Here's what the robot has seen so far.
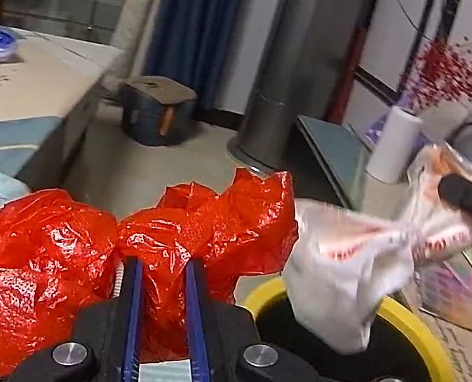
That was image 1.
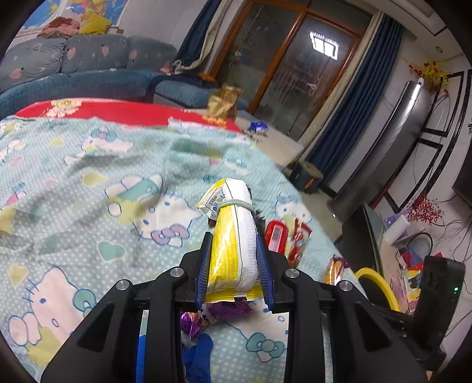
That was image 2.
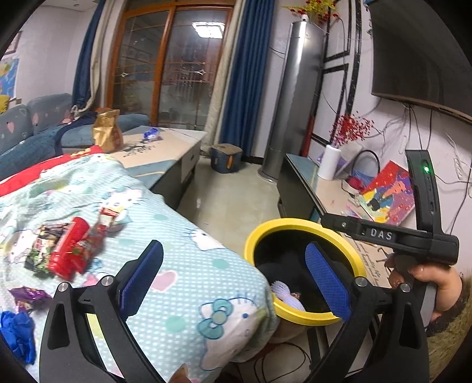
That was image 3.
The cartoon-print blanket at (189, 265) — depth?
0.20 metres
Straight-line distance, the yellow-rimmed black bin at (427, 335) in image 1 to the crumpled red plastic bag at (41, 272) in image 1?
0.50 metres
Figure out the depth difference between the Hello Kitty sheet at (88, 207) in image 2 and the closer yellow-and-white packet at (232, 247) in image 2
0.04 metres
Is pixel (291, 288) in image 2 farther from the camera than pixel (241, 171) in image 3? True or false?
false
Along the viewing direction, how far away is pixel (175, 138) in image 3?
1.25 metres
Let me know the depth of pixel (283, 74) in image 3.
1.46 metres
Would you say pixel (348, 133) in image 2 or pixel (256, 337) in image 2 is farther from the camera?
pixel (348, 133) in image 2
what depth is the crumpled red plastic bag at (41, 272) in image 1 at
0.11 metres
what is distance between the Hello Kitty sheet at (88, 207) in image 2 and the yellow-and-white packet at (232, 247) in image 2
0.17 metres
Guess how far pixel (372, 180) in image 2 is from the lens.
1.43 metres
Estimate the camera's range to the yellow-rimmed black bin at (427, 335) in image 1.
0.48 metres
